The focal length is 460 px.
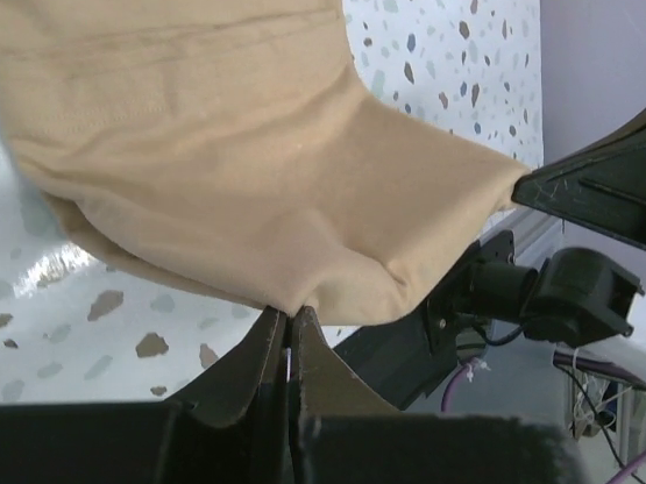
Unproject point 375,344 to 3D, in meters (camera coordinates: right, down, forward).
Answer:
(0.047, 0.092, 0.409)

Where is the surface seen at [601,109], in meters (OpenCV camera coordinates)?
(0.381, -0.181, 0.620)

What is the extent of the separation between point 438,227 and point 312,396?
167 millimetres

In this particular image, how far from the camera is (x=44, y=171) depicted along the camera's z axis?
0.668 feet

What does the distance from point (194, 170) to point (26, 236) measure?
0.09 m

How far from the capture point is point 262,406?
7.1 centimetres

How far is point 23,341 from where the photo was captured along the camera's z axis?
0.697 ft

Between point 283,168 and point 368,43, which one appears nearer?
point 283,168

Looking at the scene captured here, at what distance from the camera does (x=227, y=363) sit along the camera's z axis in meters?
0.09

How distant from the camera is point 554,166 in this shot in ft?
0.84

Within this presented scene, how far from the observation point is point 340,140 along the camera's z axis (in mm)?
306

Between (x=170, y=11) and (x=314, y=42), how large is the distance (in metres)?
0.10

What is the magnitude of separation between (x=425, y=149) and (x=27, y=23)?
0.708 ft

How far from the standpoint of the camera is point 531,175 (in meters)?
0.26

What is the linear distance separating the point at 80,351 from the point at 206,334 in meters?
0.07

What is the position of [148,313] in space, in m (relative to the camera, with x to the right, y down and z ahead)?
(-0.099, 0.041, 0.255)

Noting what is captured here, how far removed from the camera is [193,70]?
245 mm

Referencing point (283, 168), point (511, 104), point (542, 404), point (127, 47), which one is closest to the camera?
point (127, 47)

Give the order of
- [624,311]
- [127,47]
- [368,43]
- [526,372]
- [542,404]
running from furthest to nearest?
[542,404]
[526,372]
[624,311]
[368,43]
[127,47]

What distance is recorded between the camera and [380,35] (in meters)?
0.37

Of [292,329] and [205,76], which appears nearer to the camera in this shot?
[292,329]

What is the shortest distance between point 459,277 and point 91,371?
0.37 meters

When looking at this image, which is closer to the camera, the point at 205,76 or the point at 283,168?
the point at 205,76
